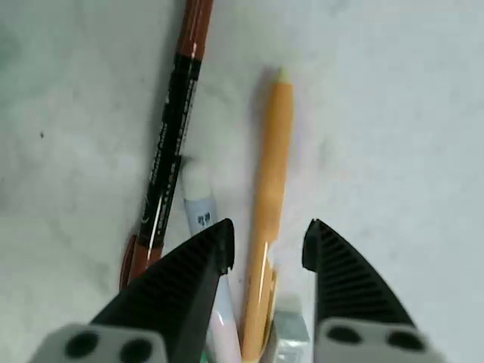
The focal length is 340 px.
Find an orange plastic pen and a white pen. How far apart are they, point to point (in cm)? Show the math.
Orange plastic pen: at (268, 190), depth ≈ 14.5 cm
White pen: at (198, 198), depth ≈ 14.3 cm
Difference in the image plane ≈ 3.0 cm
Depth difference = 14.5 - 14.3 = 0.2 cm
Distance = √(difference in the image plane² + depth difference²) = √(3.0² + 0.2²) = 3.0 cm
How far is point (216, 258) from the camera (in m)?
0.11
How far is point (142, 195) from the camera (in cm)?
14.5
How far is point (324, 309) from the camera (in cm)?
8.7
